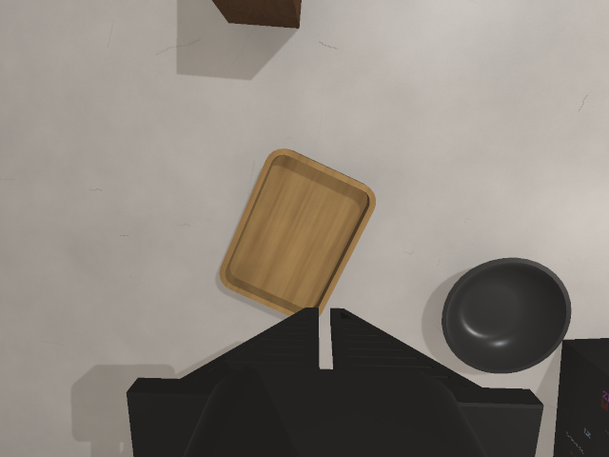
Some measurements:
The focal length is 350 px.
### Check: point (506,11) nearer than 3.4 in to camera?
nope

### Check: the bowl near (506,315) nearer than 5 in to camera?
nope

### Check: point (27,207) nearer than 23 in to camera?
yep

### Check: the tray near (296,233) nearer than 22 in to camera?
yep

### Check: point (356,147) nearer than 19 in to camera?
yep

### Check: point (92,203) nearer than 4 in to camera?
nope

